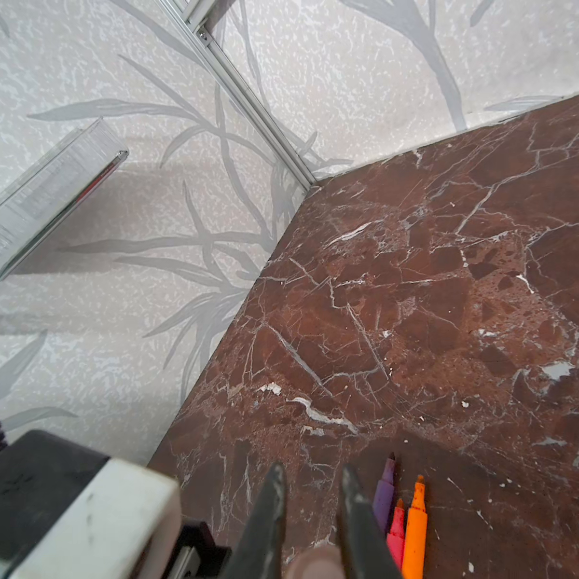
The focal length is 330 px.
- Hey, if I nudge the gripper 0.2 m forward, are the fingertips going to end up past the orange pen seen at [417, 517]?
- Yes
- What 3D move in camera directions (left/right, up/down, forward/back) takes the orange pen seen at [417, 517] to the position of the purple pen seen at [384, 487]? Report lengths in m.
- Left 0.02 m, up 0.01 m, forward 0.03 m
